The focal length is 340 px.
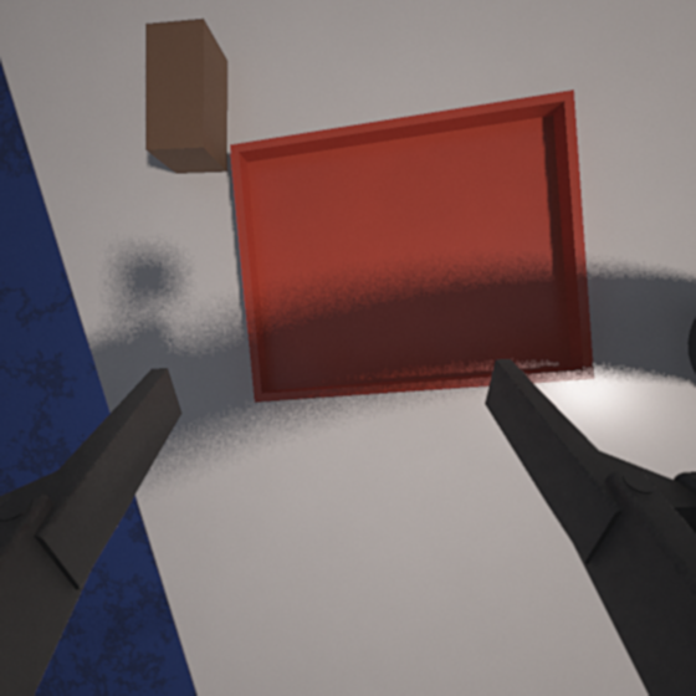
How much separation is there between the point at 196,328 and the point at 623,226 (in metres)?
0.333

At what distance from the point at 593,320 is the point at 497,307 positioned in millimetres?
69

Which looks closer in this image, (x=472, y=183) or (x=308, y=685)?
(x=472, y=183)

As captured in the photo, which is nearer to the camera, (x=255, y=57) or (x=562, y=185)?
(x=562, y=185)

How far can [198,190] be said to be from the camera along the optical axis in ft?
0.908

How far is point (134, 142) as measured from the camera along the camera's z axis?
281 millimetres

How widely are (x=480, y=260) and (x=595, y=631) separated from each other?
29.2 centimetres

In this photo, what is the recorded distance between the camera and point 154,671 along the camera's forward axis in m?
1.290

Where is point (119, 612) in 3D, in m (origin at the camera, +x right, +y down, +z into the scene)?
(-0.875, 1.013, 1.297)

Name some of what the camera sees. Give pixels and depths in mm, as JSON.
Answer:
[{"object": "block", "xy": [185, 97], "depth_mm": 238}, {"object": "tray", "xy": [415, 251], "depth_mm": 256}]

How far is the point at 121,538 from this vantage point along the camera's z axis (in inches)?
50.63

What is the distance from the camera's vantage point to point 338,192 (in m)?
0.261

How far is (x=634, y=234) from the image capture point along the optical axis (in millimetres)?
242

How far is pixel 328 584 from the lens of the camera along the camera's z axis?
0.276m

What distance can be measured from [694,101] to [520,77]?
0.118 meters

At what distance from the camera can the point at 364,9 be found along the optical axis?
257mm

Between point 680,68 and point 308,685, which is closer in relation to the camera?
point 680,68

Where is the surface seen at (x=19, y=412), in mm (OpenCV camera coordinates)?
(-1279, 249, 1316)
